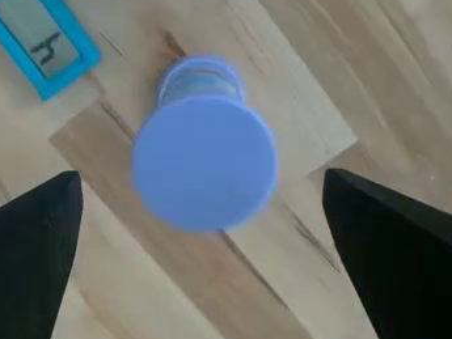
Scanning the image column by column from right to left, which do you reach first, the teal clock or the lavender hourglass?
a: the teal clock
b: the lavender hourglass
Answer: b
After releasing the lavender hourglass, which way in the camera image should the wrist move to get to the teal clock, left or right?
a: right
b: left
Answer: b
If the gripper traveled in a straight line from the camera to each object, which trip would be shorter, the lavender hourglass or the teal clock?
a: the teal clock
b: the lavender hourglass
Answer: b
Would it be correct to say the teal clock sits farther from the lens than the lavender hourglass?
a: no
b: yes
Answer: b
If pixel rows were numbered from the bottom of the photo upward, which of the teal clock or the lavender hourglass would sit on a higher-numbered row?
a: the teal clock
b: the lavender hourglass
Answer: a
